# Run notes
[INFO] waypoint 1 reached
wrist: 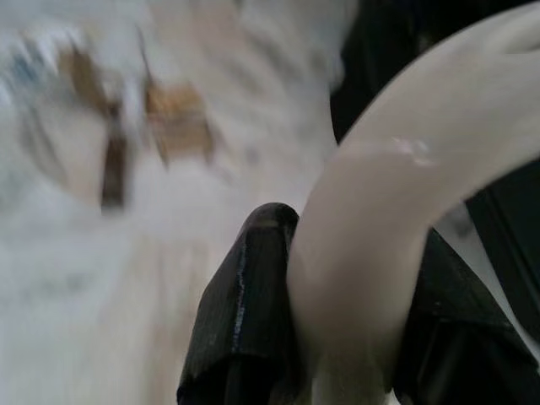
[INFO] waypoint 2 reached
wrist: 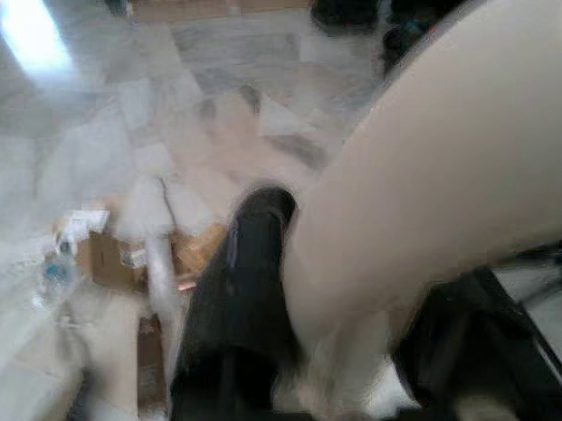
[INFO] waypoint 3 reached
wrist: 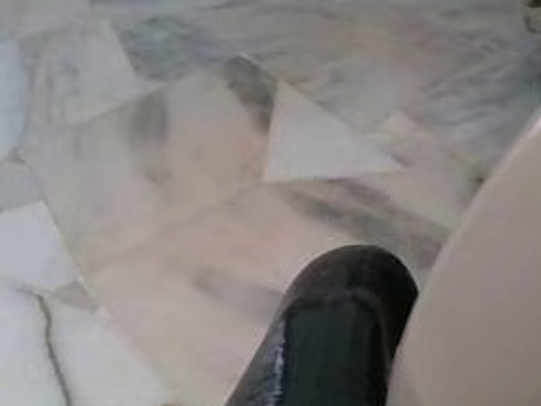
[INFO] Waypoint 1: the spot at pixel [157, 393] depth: 65.7 cm.
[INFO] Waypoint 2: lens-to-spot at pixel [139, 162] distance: 118.6 cm.
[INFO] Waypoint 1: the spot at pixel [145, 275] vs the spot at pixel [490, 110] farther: The spot at pixel [145, 275].
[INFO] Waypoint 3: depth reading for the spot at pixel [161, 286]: 104.8 cm.
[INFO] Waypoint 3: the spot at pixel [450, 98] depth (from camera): 126.4 cm.
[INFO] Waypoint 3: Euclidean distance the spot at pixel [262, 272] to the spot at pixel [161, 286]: 13.3 cm.
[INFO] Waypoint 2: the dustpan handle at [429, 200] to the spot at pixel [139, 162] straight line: 123.1 cm.
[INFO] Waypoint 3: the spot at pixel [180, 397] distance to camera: 91.9 cm.
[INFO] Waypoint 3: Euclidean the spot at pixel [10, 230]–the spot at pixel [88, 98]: 30.7 cm.
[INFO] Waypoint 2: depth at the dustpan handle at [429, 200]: 6.3 cm.
